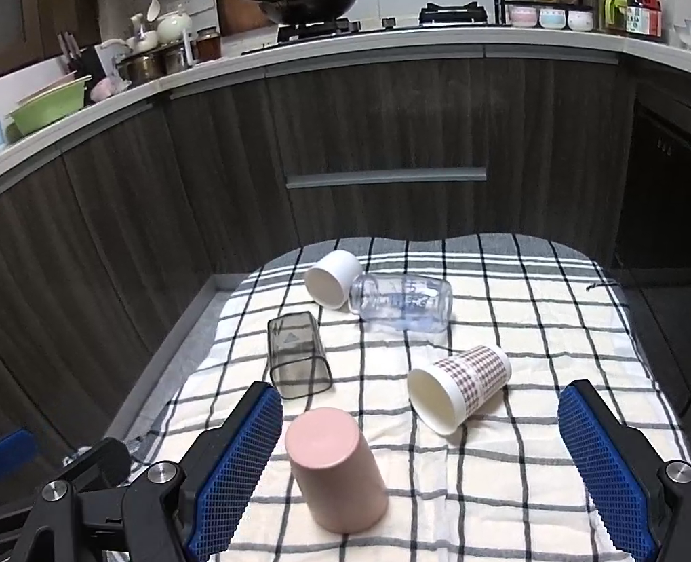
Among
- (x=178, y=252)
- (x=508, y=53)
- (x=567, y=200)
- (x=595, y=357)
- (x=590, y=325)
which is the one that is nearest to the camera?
(x=595, y=357)

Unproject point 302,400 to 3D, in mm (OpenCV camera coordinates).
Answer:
(-52, 137, 469)

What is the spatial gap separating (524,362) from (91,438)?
3.472 ft

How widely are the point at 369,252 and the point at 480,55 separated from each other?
2.048ft

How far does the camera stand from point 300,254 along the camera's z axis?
2.457 feet

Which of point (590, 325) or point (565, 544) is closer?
point (565, 544)

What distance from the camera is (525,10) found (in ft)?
3.329

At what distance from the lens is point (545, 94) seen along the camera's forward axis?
0.913 meters

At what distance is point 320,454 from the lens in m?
0.284

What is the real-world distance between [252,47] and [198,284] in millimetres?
985

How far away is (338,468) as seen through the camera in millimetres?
277

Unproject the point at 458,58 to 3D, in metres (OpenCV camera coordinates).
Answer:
(0.267, -0.566, 0.924)

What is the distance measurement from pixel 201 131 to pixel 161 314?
584 millimetres

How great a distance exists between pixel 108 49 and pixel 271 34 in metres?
0.721

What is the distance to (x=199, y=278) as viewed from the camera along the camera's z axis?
57.85 inches

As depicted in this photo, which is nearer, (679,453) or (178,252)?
(679,453)

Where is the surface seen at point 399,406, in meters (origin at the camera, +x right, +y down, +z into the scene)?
(0.056, 0.136, 0.436)

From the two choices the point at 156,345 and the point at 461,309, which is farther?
the point at 156,345

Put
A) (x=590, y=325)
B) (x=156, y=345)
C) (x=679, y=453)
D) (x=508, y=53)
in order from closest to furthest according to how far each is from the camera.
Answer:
(x=679, y=453) → (x=590, y=325) → (x=508, y=53) → (x=156, y=345)

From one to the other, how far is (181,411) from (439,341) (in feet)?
1.112

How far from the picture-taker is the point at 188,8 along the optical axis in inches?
57.42

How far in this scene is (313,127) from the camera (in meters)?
1.128

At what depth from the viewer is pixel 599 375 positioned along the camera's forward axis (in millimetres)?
403
